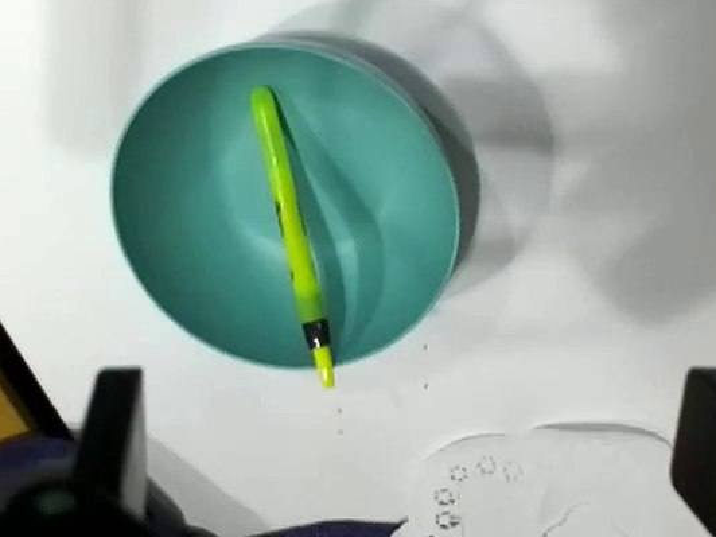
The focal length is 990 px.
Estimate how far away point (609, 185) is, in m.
0.492
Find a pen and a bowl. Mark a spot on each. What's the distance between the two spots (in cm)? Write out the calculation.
Pen: at (291, 217), depth ~ 51.2 cm
Bowl: at (182, 209), depth ~ 54.0 cm
Offset across the image ~ 5.8 cm
Depth offset = 54.0 - 51.2 = 2.8 cm
Distance = sqrt(offset across the image**2 + depth offset**2) = sqrt(5.8**2 + 2.8**2) = 6.4 cm
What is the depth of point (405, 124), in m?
0.488
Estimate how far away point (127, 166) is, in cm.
50.8
